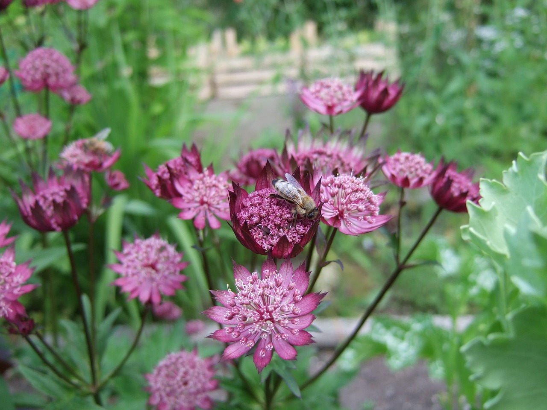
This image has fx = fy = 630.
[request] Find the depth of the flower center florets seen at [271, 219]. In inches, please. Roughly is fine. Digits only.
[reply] 6
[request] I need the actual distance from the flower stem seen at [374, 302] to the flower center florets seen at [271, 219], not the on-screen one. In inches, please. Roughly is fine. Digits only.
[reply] 2
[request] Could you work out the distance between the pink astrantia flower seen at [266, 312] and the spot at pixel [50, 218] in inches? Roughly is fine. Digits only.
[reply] 3
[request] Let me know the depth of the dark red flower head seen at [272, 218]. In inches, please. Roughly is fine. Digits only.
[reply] 6
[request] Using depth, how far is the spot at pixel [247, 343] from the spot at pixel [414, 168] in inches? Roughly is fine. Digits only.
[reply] 3
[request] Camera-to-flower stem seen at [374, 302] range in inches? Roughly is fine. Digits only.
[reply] 7
